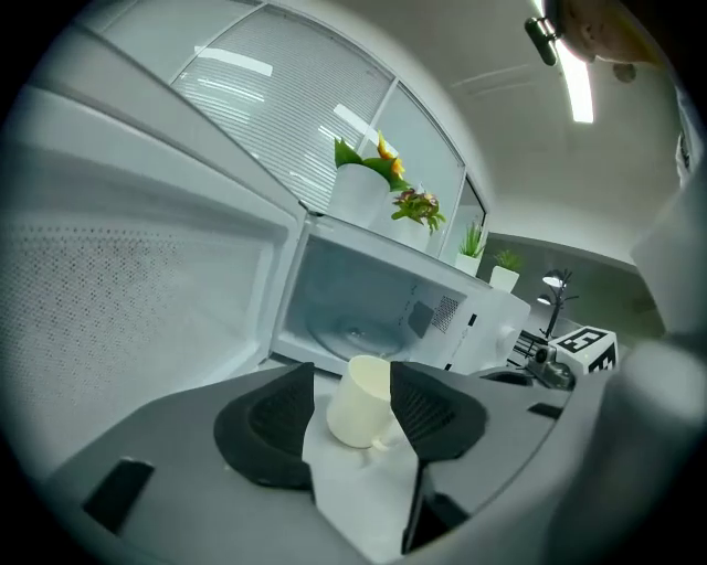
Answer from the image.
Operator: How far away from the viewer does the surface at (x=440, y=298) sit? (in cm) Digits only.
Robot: 33.4
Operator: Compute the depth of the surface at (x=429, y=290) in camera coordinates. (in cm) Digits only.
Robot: 39.5
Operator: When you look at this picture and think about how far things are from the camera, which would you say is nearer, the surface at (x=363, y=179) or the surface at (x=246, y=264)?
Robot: surface at (x=246, y=264)
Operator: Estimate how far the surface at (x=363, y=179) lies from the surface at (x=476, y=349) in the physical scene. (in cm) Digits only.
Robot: 35.3
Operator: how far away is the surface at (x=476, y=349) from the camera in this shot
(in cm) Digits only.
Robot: 24.8
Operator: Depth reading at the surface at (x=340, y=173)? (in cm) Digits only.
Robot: 25.8
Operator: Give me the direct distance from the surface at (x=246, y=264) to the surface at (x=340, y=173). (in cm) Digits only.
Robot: 22.0
